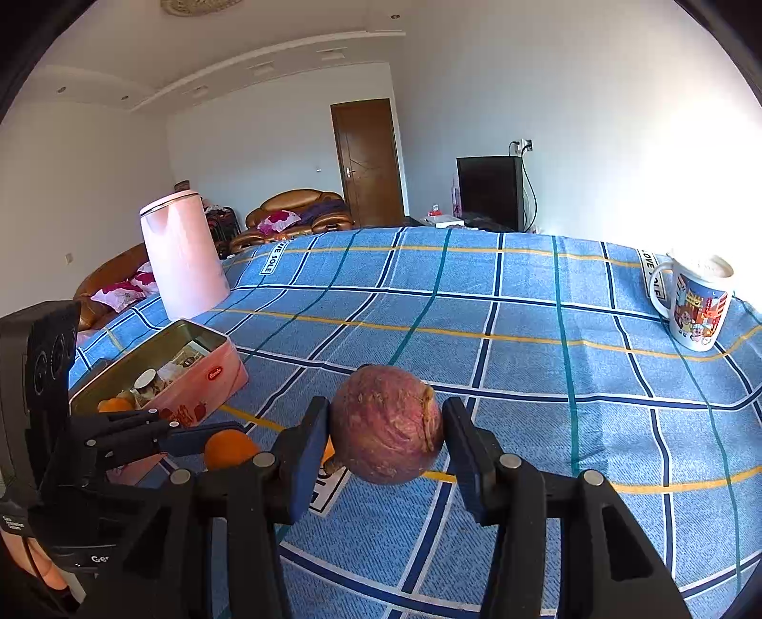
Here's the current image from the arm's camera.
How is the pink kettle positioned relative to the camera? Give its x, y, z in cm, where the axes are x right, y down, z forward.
(-33.3, -12.1, 39.3)
